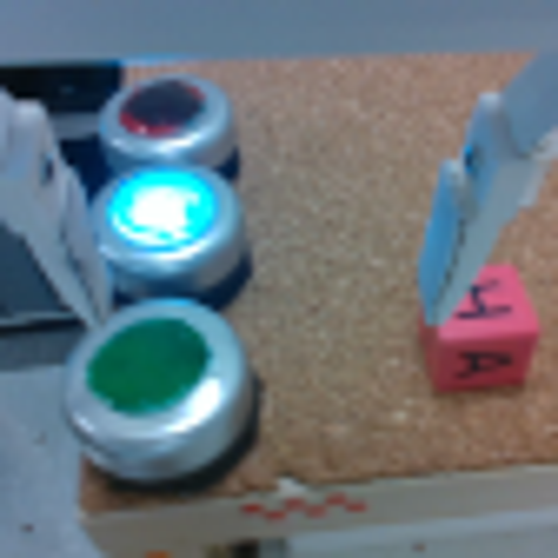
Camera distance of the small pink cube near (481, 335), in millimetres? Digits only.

251

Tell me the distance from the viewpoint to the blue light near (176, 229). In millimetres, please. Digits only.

288

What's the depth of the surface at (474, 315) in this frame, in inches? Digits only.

10.1

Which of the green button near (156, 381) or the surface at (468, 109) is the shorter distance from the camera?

green button near (156, 381)

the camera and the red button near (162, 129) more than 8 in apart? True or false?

True.

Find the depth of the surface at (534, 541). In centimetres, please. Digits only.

36.7

